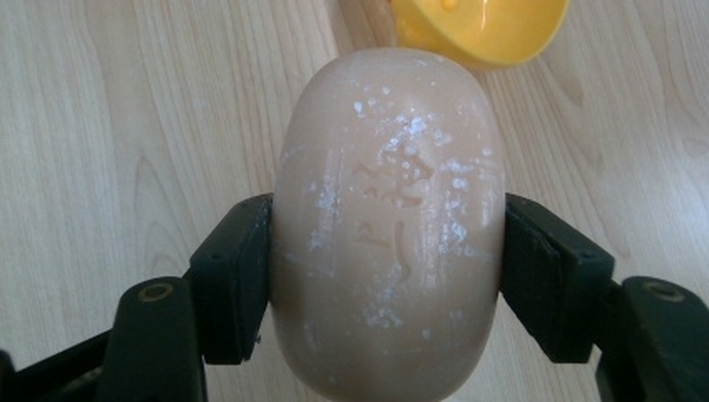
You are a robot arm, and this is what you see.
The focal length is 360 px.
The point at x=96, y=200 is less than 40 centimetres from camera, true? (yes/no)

Yes

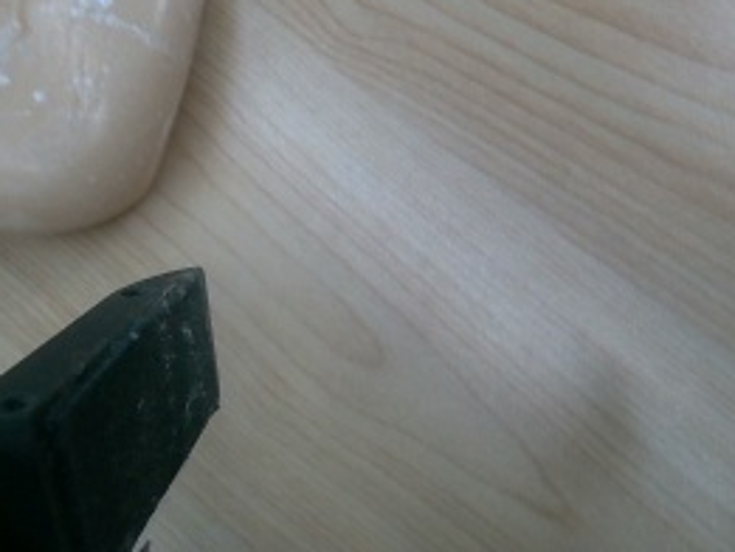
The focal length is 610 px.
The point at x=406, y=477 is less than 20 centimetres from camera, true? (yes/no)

Yes

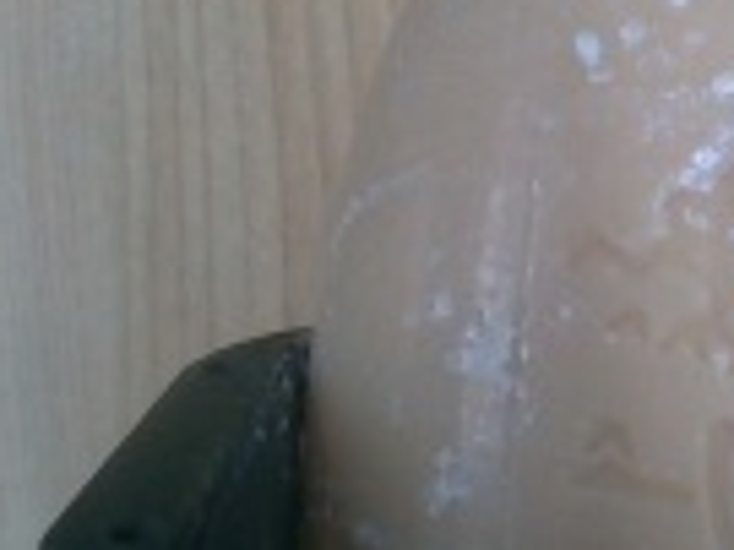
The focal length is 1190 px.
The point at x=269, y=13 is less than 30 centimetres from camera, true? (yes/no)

Yes

